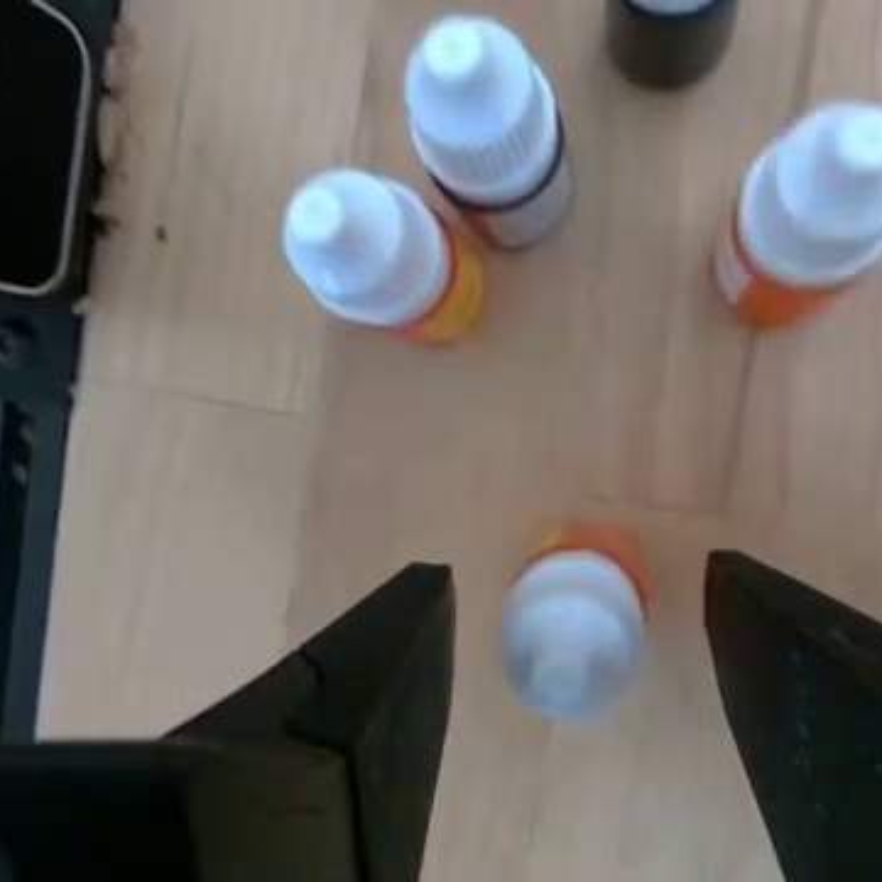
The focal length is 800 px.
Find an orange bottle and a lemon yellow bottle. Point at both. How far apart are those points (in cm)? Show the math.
Orange bottle: pixel (821, 197), depth ≈ 7.7 cm
Lemon yellow bottle: pixel (569, 628), depth ≈ 9.1 cm
Offset across the image ≈ 5.1 cm
Depth offset = 9.1 - 7.7 = 1.4 cm
Distance = √(offset across the image² + depth offset²) = √(5.1² + 1.4²) = 5.3 cm
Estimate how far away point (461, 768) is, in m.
0.130
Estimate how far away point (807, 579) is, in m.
0.121
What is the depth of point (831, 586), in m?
0.120
